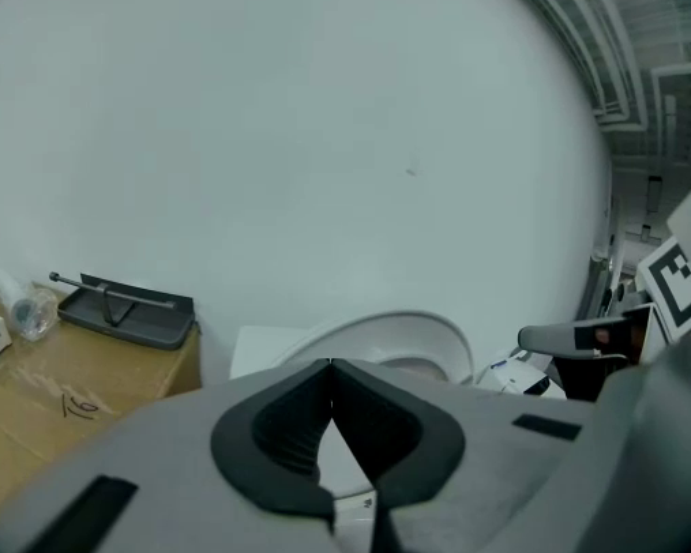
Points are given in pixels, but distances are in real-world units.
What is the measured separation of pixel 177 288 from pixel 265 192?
25.2 centimetres

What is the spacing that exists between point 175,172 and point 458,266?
2.242 ft

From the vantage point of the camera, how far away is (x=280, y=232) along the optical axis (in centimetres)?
36.3

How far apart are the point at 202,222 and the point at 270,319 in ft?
0.76

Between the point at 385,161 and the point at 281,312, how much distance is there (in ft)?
1.25

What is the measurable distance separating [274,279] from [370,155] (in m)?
0.31

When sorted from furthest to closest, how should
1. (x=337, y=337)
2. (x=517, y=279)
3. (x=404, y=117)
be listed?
(x=517, y=279)
(x=404, y=117)
(x=337, y=337)

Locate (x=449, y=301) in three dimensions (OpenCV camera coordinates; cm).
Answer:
(29.4, 7.4, 55.9)

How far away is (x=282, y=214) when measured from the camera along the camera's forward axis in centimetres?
35.6

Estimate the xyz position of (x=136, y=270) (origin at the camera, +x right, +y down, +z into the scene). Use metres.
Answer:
(-0.402, -0.004, 0.289)

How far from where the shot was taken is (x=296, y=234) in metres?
0.38

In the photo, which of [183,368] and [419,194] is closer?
[183,368]

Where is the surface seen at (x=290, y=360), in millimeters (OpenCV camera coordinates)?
(-51, 82, 188)

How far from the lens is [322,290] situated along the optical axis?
42.4 cm

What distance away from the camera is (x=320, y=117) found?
32.2 centimetres

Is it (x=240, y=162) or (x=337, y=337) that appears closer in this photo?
(x=337, y=337)

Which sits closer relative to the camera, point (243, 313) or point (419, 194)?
point (243, 313)

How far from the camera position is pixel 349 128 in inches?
13.58

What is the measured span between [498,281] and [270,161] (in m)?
0.75

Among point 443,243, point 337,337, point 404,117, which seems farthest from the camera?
point 443,243

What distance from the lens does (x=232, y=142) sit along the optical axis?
0.29 meters

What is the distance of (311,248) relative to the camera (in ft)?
1.28

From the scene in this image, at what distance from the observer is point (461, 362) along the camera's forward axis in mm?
287
